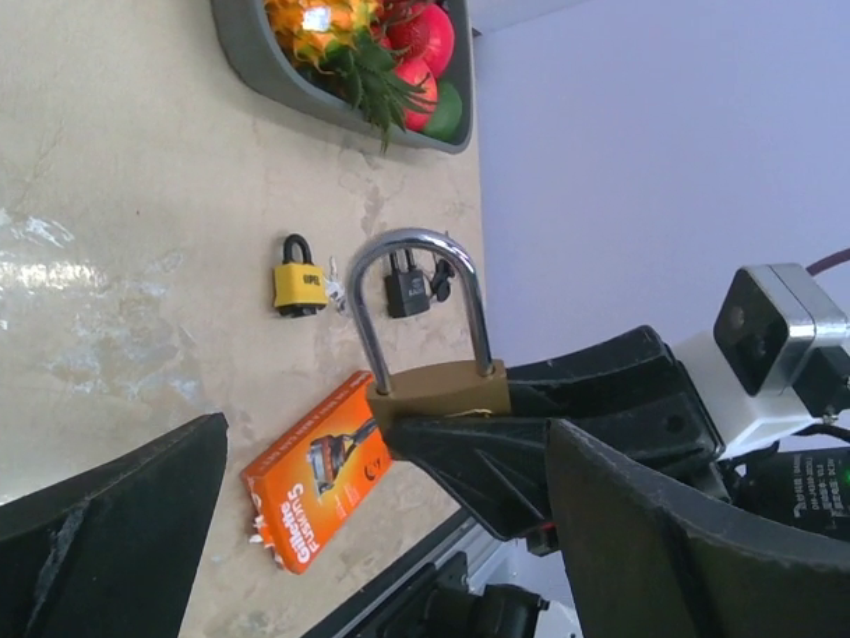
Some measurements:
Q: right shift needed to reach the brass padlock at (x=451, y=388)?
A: yep
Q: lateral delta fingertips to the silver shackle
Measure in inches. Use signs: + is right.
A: 0.4
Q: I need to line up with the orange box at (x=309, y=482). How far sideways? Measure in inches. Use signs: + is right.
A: -3.1
